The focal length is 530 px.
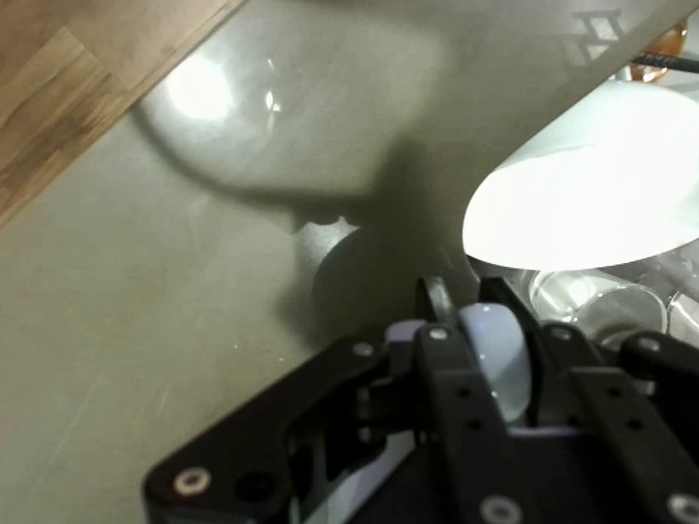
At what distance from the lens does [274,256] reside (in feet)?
0.643

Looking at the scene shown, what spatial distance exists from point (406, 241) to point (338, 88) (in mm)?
60

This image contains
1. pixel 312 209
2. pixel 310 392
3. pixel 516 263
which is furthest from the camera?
pixel 516 263

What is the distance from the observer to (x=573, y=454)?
8.9 cm

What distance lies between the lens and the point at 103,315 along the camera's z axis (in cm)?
20.0

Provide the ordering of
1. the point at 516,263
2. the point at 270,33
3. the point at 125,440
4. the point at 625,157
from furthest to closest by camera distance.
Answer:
the point at 516,263, the point at 625,157, the point at 125,440, the point at 270,33

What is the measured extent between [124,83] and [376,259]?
999 millimetres

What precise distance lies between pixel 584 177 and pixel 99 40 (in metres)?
0.974

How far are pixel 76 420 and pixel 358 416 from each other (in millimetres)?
149

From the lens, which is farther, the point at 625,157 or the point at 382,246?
the point at 625,157

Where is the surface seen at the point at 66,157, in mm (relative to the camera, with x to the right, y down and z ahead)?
(-558, -206, 1081)

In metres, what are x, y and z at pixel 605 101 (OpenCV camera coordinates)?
(0.119, -0.075, 0.244)

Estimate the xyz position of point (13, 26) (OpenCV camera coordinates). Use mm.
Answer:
(-594, -418, 975)

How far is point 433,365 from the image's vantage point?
4.31 inches

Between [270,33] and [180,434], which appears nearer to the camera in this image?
[270,33]

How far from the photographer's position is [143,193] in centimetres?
18.3

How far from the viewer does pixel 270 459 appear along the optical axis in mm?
89

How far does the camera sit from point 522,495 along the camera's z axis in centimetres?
7.1

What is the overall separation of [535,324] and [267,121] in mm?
106

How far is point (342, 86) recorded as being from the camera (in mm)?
175

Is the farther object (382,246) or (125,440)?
(125,440)

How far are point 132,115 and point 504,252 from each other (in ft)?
0.856

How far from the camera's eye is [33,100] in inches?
40.54
